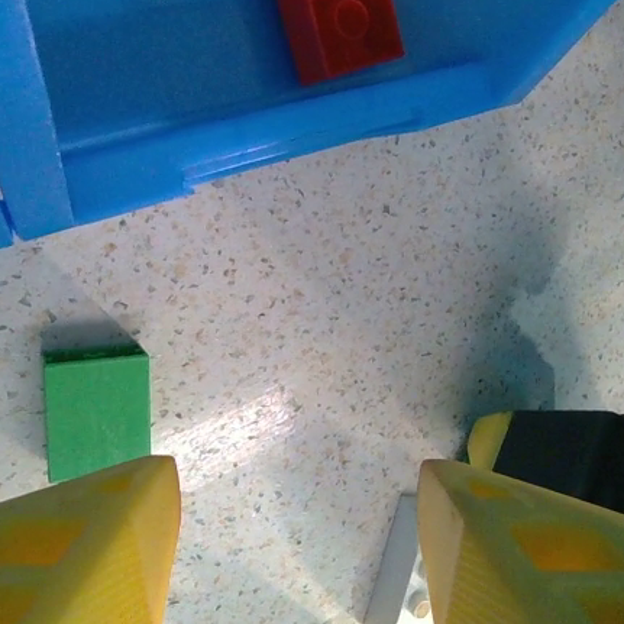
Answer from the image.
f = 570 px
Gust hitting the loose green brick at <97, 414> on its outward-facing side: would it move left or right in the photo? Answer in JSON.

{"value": "right"}

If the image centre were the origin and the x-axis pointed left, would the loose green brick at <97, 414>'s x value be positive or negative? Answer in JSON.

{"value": "positive"}

